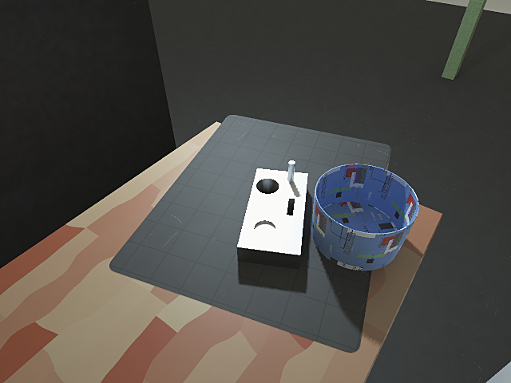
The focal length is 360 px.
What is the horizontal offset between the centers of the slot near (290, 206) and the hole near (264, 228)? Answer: 7.0cm
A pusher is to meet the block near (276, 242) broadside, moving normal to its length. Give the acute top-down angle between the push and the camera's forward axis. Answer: 81 deg
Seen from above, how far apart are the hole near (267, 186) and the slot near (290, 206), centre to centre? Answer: 6.9cm
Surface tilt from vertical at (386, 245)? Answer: 2 deg
